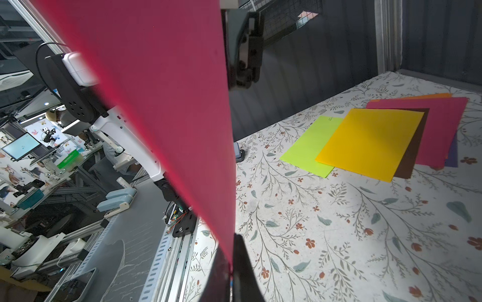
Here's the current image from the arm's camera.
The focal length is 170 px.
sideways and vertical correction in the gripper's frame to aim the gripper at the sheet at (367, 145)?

30.9 cm to the right / 8.2 cm down

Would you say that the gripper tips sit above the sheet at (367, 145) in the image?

no

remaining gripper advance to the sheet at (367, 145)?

29.4 cm

